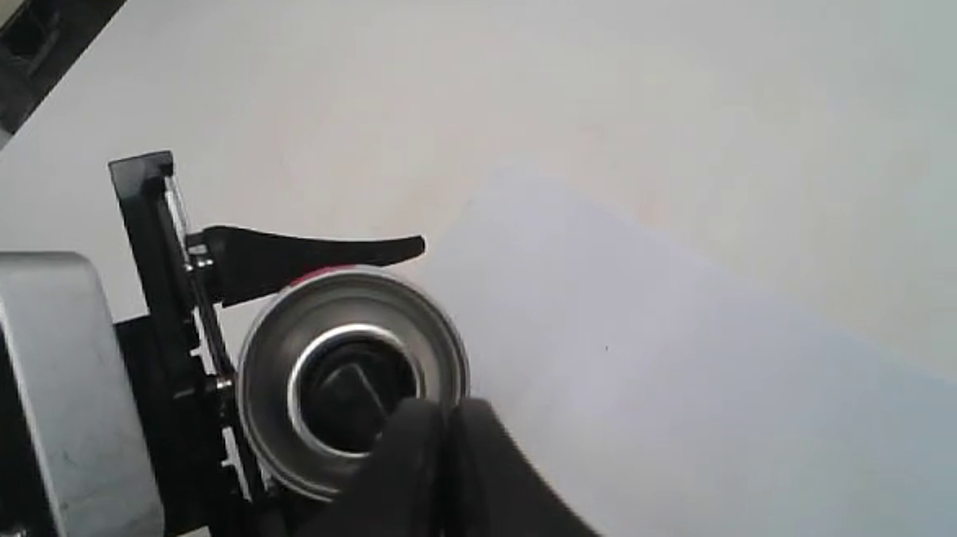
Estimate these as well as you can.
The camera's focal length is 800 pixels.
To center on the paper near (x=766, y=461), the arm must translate right.
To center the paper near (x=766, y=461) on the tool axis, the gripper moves 11.5 centimeters to the right and 8.4 centimeters down.
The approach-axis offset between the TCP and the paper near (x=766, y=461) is 13.8 centimeters.
